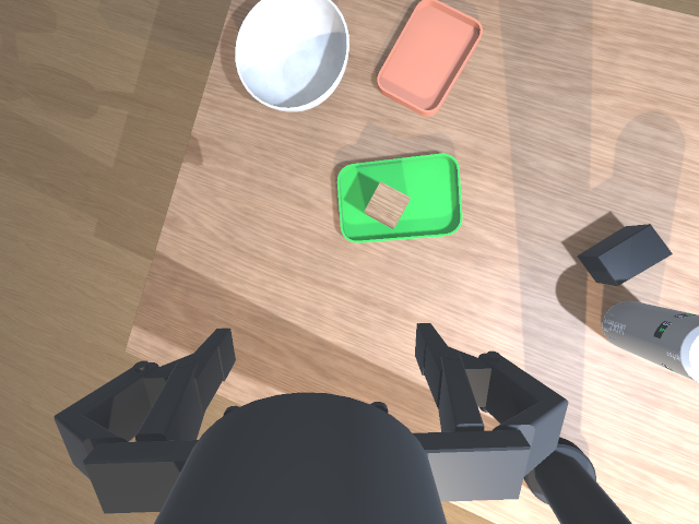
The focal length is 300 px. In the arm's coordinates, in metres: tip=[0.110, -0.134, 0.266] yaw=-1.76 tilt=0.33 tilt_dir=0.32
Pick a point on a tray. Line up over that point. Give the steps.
Tray: at (412, 178)
Where the gripper would land: (373, 276)
Offset right in the image: about 0.060 m
Offset up in the image: about 0.143 m
Image right, in the arm's axes = (cos(yaw), sin(yaw)) = (cos(-1.76), sin(-1.76)) = (-0.188, -0.982)
Image up, in the arm's axes = (-sin(yaw), cos(yaw)) = (0.982, -0.188)
Move = offset right * image right + offset up * image up = 0.060 * (-0.188, -0.982) + 0.143 * (0.982, -0.188) = (0.129, -0.086) m
Target = tip + move = (0.110, -0.134) + (0.129, -0.086) = (0.239, -0.220) m
Distance to move = sqrt(0.129^2 + (-0.086)^2) = 0.155 m
Lined up already (within 0.02 m)? 0.155 >= 0.02, so no
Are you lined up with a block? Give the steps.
Block: at (625, 254)
Where the gripper would land: (373, 276)
Offset right in the image: about 0.311 m
Offset up in the image: about 0.027 m
Image right, in the arm's axes = (cos(yaw), sin(yaw)) = (cos(-1.76), sin(-1.76)) = (-0.188, -0.982)
Image up, in the arm's axes = (-sin(yaw), cos(yaw)) = (0.982, -0.188)
Move = offset right * image right + offset up * image up = 0.311 * (-0.188, -0.982) + 0.027 * (0.982, -0.188) = (-0.032, -0.310) m
Target = tip + move = (0.110, -0.134) + (-0.032, -0.310) = (0.078, -0.444) m
Distance to move = sqrt((-0.032)^2 + (-0.310)^2) = 0.312 m
Lined up (within 0.02 m)? 0.312 >= 0.02, so no
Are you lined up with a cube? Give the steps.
Cube: at (387, 205)
Where the gripper would land: (373, 276)
Offset right in the image: about 0.024 m
Offset up in the image: about 0.098 m
Image right, in the arm's axes = (cos(yaw), sin(yaw)) = (cos(-1.76), sin(-1.76)) = (-0.188, -0.982)
Image up, in the arm's axes = (-sin(yaw), cos(yaw)) = (0.982, -0.188)
Move = offset right * image right + offset up * image up = 0.024 * (-0.188, -0.982) + 0.098 * (0.982, -0.188) = (0.092, -0.042) m
Target = tip + move = (0.110, -0.134) + (0.092, -0.042) = (0.202, -0.176) m
Distance to move = sqrt(0.092^2 + (-0.042)^2) = 0.101 m
Lined up (within 0.02 m)? 0.101 >= 0.02, so no
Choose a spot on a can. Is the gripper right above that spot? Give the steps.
Can: at (655, 335)
Where the gripper would land: (373, 276)
Offset right in the image: about 0.312 m
Offset up in the image: about -0.060 m
Image right, in the arm's axes = (cos(yaw), sin(yaw)) = (cos(-1.76), sin(-1.76)) = (-0.188, -0.982)
Image up, in the arm's axes = (-sin(yaw), cos(yaw)) = (0.982, -0.188)
Move = offset right * image right + offset up * image up = 0.312 * (-0.188, -0.982) + (-0.060) * (0.982, -0.188) = (-0.118, -0.295) m
Target = tip + move = (0.110, -0.134) + (-0.118, -0.295) = (-0.008, -0.429) m
Distance to move = sqrt((-0.118)^2 + (-0.295)^2) = 0.318 m
Lined up (within 0.02 m)? 0.318 >= 0.02, so no
